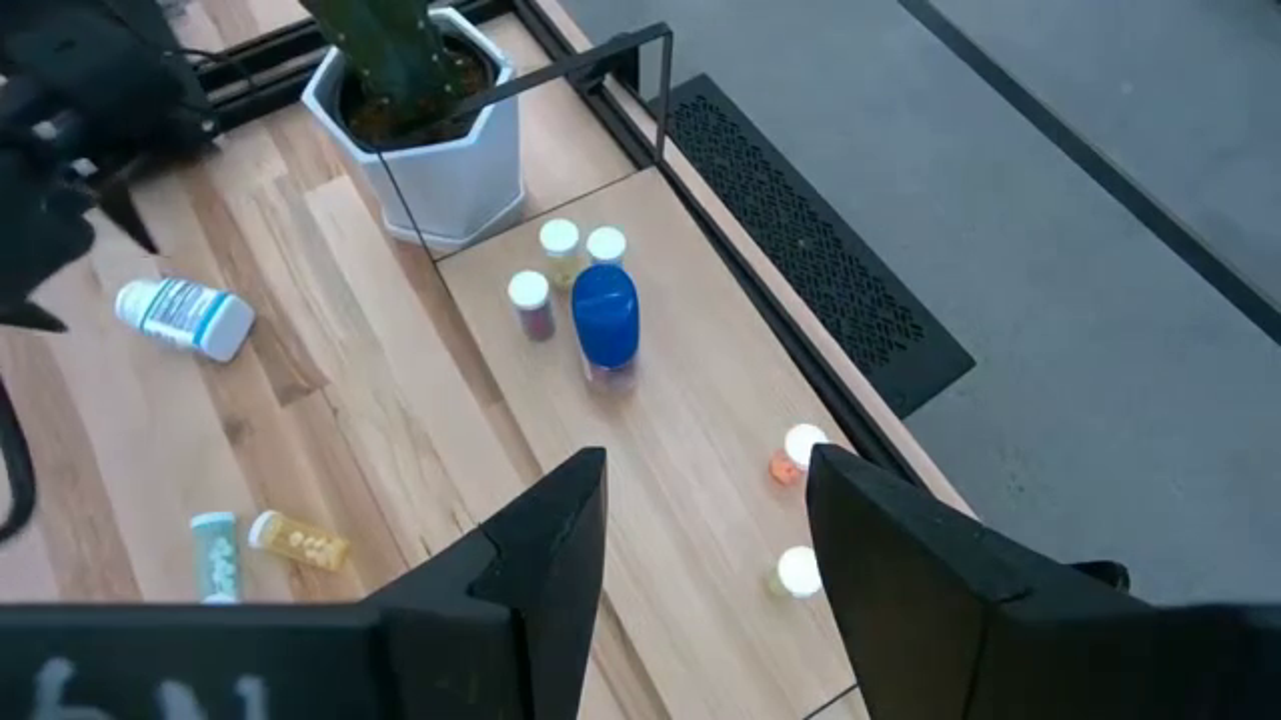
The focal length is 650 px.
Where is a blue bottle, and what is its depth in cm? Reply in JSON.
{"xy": [607, 307], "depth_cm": 39.1}
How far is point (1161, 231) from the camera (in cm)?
163.1
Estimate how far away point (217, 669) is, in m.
0.035
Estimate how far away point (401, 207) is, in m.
0.497
